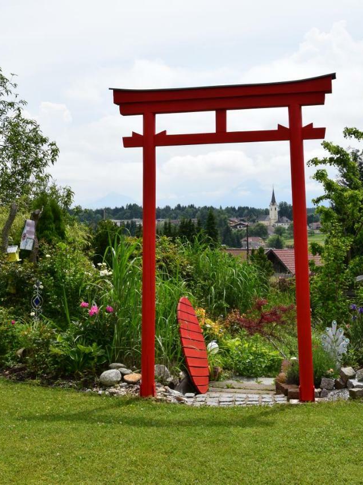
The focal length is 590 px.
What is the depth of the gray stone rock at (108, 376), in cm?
645.7
